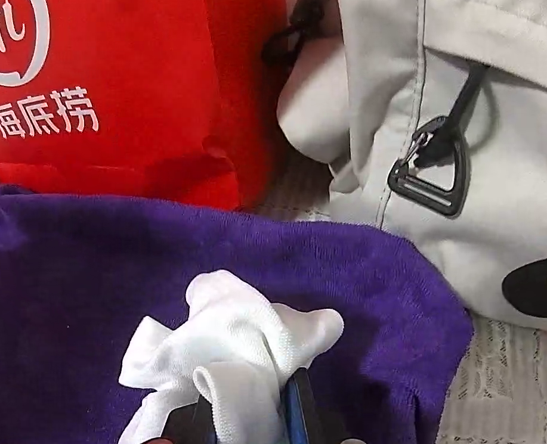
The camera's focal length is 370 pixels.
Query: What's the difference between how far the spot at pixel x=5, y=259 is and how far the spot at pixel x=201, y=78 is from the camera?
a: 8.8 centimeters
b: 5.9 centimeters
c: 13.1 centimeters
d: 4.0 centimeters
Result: b: 5.9 centimeters
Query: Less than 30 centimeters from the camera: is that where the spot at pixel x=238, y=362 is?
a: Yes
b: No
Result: a: Yes
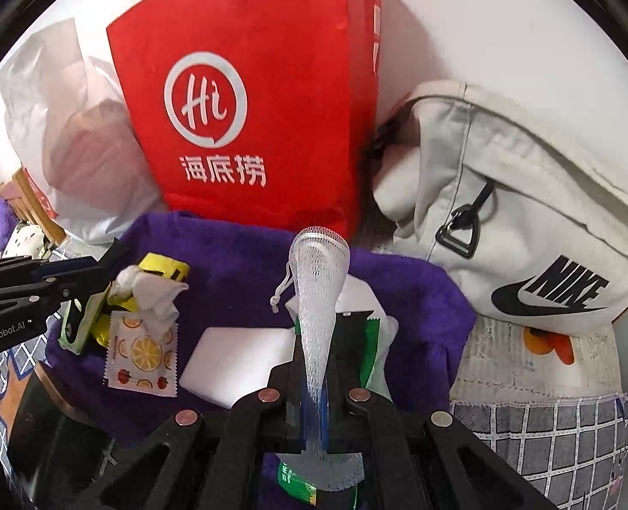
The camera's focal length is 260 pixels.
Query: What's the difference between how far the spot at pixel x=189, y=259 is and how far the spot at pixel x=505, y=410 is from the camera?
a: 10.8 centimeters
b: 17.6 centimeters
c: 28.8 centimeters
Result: a: 10.8 centimeters
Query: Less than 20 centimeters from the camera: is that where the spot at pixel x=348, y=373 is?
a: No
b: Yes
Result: b: Yes
